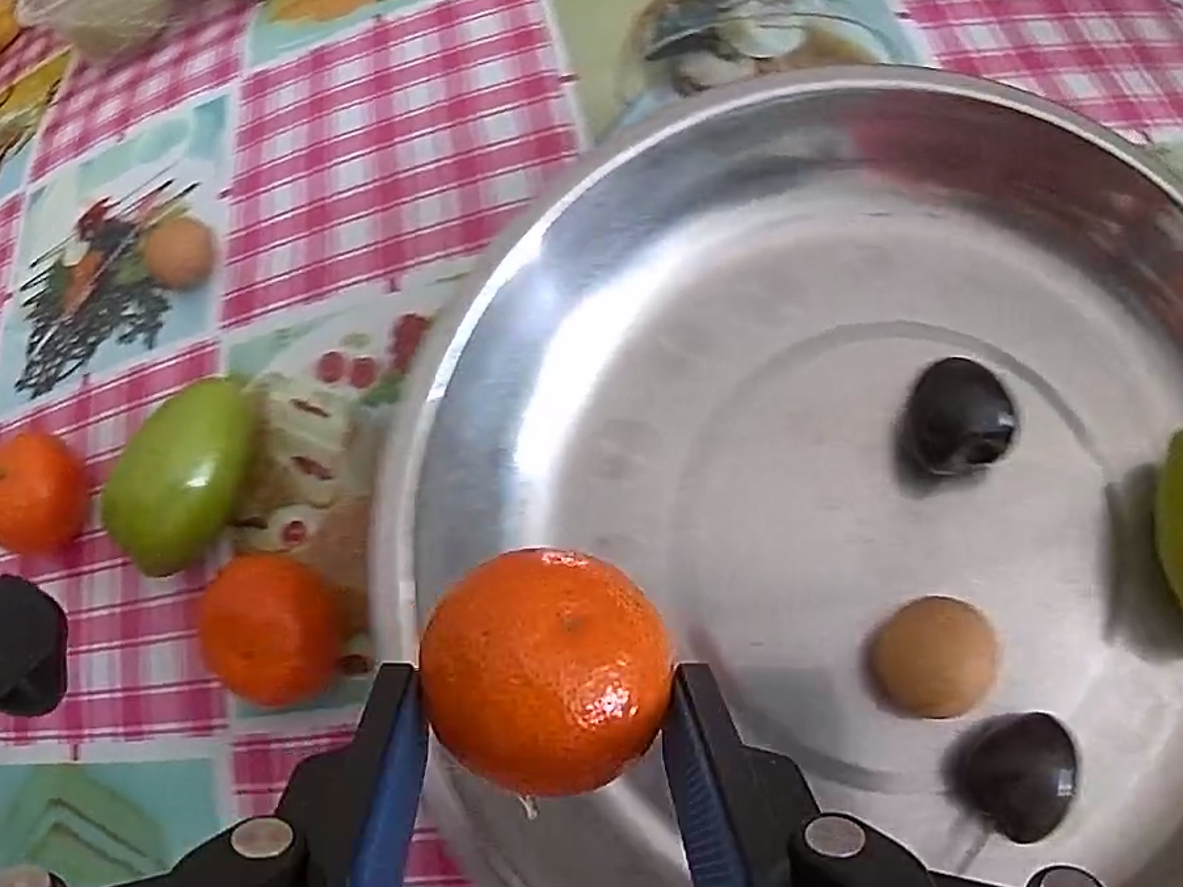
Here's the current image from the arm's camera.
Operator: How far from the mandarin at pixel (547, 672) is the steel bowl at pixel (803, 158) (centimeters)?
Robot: 15.6cm
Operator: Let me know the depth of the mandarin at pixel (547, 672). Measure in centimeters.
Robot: 10.5cm
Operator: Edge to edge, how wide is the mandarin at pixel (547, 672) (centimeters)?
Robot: 3.6cm
